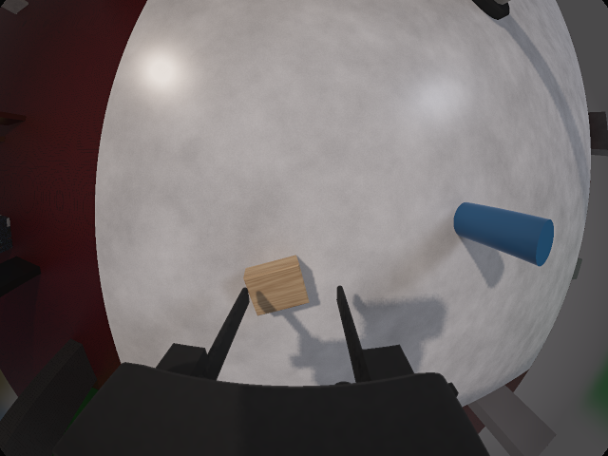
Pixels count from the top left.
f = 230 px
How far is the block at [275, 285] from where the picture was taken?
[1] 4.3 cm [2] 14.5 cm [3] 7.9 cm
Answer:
[2] 14.5 cm
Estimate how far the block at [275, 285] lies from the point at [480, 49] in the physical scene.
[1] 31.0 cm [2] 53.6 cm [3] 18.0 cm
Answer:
[1] 31.0 cm
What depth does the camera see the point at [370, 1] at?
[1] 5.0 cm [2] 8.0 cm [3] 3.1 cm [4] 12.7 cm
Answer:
[4] 12.7 cm
